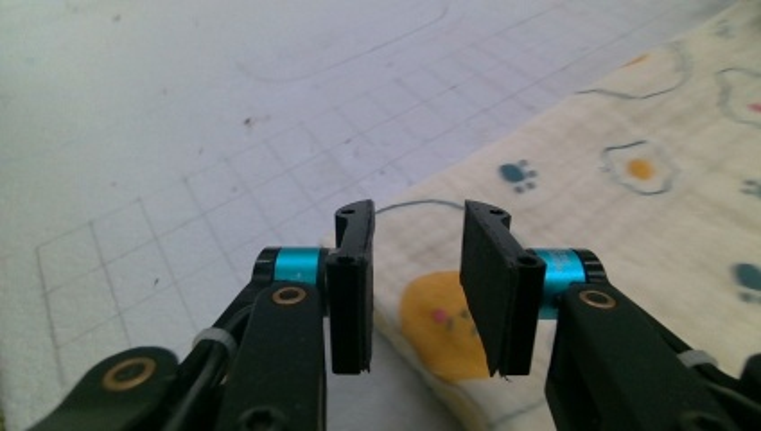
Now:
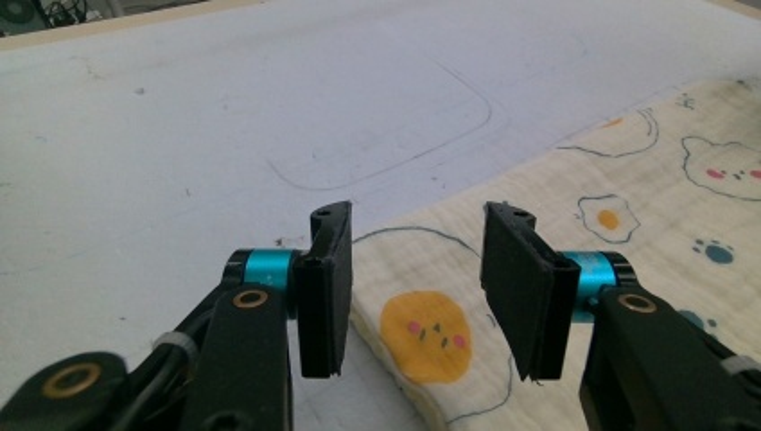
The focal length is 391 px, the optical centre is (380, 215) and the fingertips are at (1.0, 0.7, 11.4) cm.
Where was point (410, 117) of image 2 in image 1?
[369, 18]
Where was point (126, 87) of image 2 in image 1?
[103, 14]
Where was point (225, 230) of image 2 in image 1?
[199, 117]
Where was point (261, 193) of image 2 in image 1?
[231, 87]
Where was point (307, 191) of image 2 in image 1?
[273, 83]
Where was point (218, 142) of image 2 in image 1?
[190, 52]
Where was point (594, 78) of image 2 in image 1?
out of view
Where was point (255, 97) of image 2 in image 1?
[223, 14]
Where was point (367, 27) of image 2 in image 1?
out of view
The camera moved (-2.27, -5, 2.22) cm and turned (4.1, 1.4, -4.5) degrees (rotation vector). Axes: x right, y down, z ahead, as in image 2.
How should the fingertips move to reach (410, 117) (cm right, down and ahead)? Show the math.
Match in image 1: (369, 18)
Lens distortion: small
Corrected for the turn = (369, 18) rotated by (-4.1, -1.4, 4.5) degrees = (374, 51)
Parallax in y = 51 - 117 = -66 px
Pixels from centre = 51 - 215 = -164 px
Depth = (focal length * move down - pixels from centre * move ahead) / parallax = (391 * (-5) - (-164) * 2.22) / (-66) = (-1955 - (-364.08)) / (-66) = -1590.92 / (-66) = 24.1 cm
Right of the camera = (x - centre x) * depth / focal length = (410 - 380) * 24.1 / 391 = 1.8 cm
Down from the camera = (y - centre y) * depth / focal length = (117 - 215) * 24.1 / 391 = -6.0 cm
Offset = (right, down, depth) - fingertips = (1.8, -6.0, 24.1) - (1.0, 0.7, 11.4) = (0.8, -6.7, 12.7) cm
Would the fingertips close on that exact spot? no
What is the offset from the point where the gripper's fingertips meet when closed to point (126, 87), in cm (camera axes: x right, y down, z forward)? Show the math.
Match in image 1: (103, 14)
Lens distortion: small
Corrected for the turn = (103, 14) rotated by (-4.1, -1.4, 4.5) degrees = (114, 24)
Parallax in y = 24 - 87 = -63 px
Pixels from centre = 24 - 215 = -191 px
Depth = (focal length * move down - pixels from centre * move ahead) / parallax = (391 * (-5) - (-191) * 2.22) / (-63) = (-1955 - (-424.02)) / (-63) = -1530.98 / (-63) = 24.3 cm
Right of the camera ~ -16.0 cm
Down from the camera ~ -8.1 cm
Offset = (right, down, depth) - fingertips = (-16.0, -8.1, 24.3) - (1.0, 0.7, 11.4) = (-17.0, -8.8, 12.9) cm
Would the fingertips close on that exact spot? no
